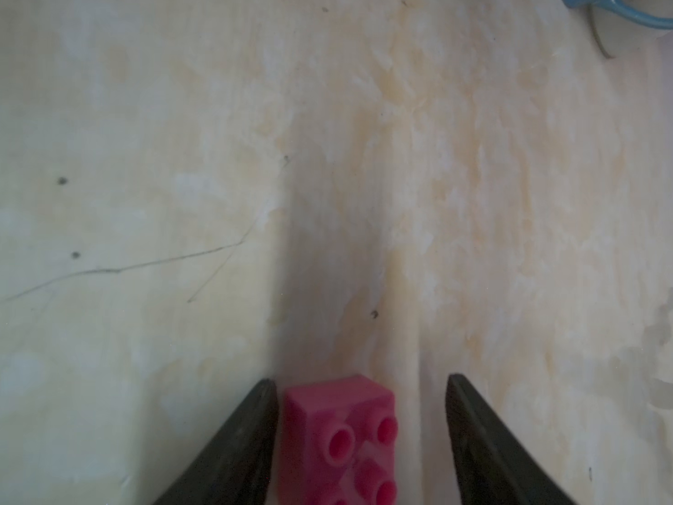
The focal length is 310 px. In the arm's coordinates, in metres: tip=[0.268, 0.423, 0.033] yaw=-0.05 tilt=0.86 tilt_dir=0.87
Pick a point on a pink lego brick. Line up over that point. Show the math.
Pink lego brick: pixel (341, 437)
Going straight down, the gripper lands at: (362, 396)
Gap right in the image ≈ -0.009 m
Gap up in the image ≈ -0.007 m
Image right, in the arm's axes = (cos(yaw), sin(yaw)) = (cos(-0.05), sin(-0.05)) = (0.999, -0.050)
Image up, in the arm's axes = (-sin(yaw), cos(yaw)) = (0.050, 0.999)
Move = gap right · image right + gap up · image up = -0.009 · (0.999, -0.050) + (-0.007) · (0.050, 0.999) = (-0.009, -0.007) m
New position = tip + move = (0.268, 0.423) + (-0.009, -0.007) = (0.259, 0.416) m
Length of the move = √((-0.009)² + (-0.007)²) = 0.011 m
Already lined up (within 0.02 m)? 0.011 < 0.02, so yes
